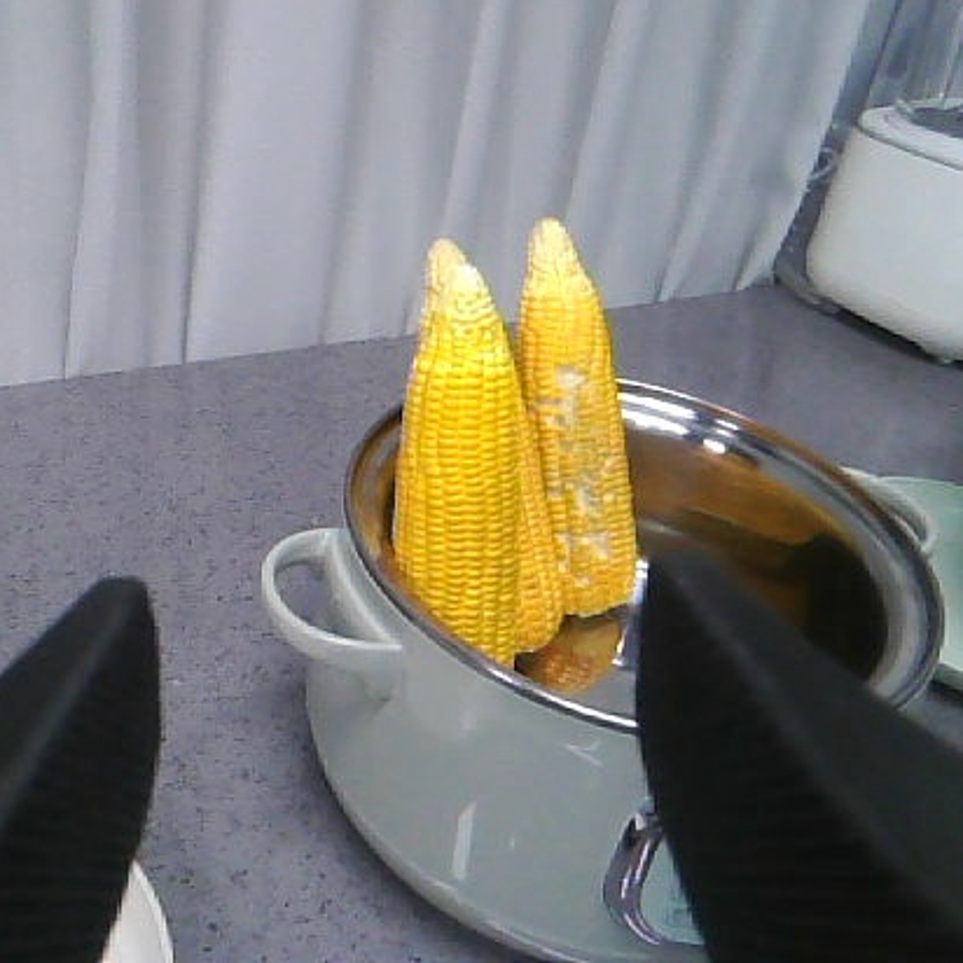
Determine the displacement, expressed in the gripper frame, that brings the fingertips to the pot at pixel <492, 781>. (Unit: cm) 3.7 centimeters to the right / 20.7 centimeters down / 21.0 centimeters forward
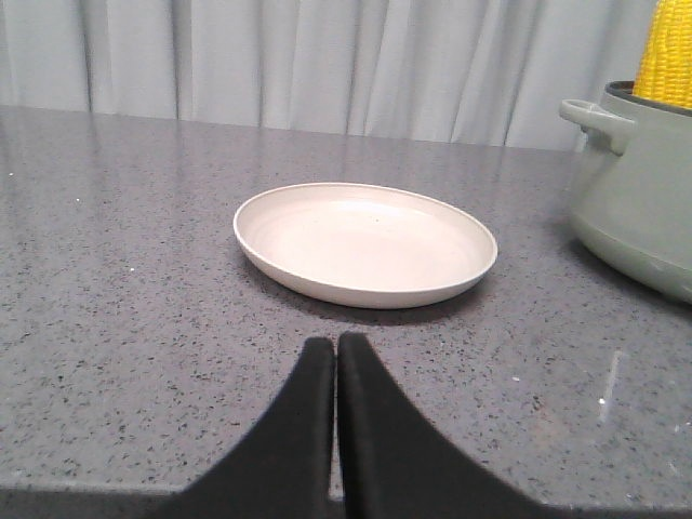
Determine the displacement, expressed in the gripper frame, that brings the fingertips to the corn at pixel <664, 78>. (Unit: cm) 25.2 centimeters to the right / 3.6 centimeters up / 31.0 centimeters forward
